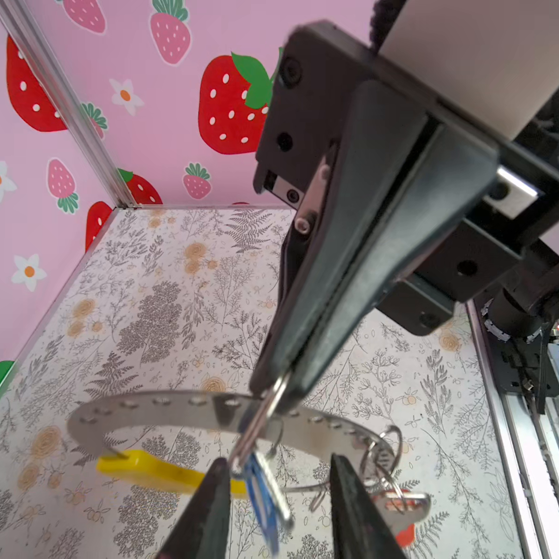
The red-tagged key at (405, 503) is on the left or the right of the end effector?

Right.

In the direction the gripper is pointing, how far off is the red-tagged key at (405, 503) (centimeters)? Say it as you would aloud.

Five centimetres.

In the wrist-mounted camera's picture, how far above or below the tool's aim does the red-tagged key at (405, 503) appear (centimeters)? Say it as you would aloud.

Ten centimetres down.

